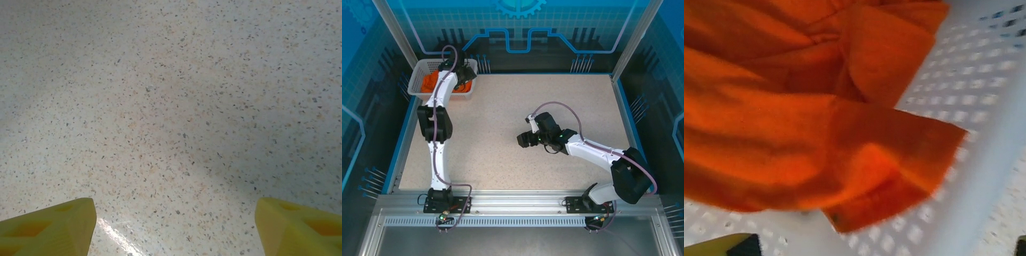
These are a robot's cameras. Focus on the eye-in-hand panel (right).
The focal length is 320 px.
Give me the in-plane correction for aiming the gripper at the bright orange short-sleeved t-shirt at 765,124. Give it in cm.
5.9 left, 0.5 up
How far in front of the end effector tip, along its axis, is the bright orange short-sleeved t-shirt at 765,124, in cm?
7.3
